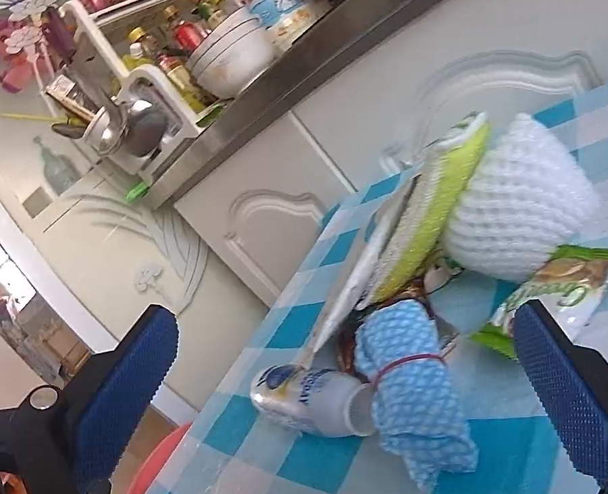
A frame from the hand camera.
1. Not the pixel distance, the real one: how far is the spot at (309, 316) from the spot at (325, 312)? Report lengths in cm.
Close to 12 cm.
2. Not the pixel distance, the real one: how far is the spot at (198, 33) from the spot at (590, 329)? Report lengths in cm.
Close to 80 cm.
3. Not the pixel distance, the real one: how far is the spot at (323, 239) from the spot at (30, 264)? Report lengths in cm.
Close to 57 cm.
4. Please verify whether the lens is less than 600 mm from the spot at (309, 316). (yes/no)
Yes
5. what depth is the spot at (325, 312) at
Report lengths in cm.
Looks like 27 cm.
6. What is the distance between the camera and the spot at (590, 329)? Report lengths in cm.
Close to 17 cm.
